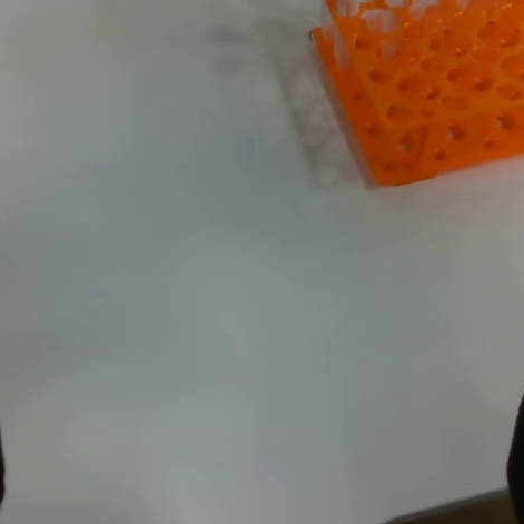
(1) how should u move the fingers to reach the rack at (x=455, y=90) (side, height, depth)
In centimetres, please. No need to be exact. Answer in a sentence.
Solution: Head 15 cm right, 1 cm up and 37 cm forward.
